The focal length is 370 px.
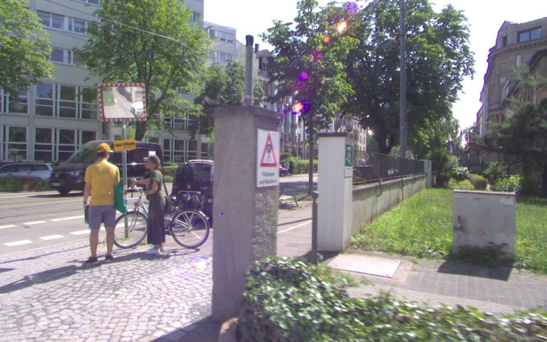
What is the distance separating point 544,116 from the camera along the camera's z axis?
56.7 feet

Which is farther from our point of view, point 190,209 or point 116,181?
point 190,209

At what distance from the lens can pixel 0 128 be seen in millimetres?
32350

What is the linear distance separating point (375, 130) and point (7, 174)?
79.1 feet

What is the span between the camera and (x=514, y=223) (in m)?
5.62

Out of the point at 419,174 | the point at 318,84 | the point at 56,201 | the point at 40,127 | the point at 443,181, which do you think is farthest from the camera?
the point at 40,127

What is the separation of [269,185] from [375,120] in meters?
26.7

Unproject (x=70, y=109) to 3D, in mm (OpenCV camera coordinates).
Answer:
(-20089, -5853, 35348)

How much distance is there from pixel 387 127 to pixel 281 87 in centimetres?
1087

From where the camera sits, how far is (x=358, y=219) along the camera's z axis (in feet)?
23.8

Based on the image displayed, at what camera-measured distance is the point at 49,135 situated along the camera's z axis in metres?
34.3

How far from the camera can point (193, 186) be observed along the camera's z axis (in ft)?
30.8

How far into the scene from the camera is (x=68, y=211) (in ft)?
36.5

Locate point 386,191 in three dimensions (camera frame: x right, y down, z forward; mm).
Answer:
(2914, 508, 9950)

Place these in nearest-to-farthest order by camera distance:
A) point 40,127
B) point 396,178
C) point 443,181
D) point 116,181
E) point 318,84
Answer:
point 116,181 → point 396,178 → point 318,84 → point 443,181 → point 40,127

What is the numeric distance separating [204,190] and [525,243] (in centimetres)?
656

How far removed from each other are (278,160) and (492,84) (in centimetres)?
6724

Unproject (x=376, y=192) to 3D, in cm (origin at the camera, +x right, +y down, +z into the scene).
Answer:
(238, 47, 883)

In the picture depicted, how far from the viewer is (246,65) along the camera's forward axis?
11.8ft

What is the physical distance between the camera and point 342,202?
6.11m

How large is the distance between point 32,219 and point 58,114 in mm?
25287

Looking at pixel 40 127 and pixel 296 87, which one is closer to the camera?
pixel 296 87

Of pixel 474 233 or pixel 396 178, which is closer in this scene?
pixel 474 233
